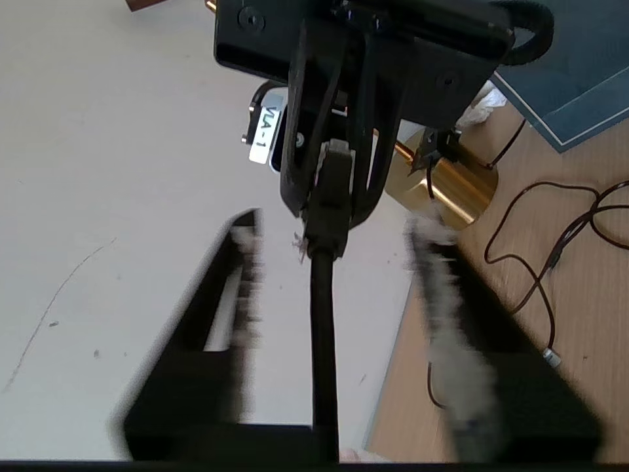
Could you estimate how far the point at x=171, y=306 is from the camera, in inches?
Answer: 17.7 inches
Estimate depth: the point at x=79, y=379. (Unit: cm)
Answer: 38.8 centimetres
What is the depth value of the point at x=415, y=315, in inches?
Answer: 23.8 inches
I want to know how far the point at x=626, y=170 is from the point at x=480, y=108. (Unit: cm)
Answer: 27.8 centimetres
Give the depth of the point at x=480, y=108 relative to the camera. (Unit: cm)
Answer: 69.0 centimetres
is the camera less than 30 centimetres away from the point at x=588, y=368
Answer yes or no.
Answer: no
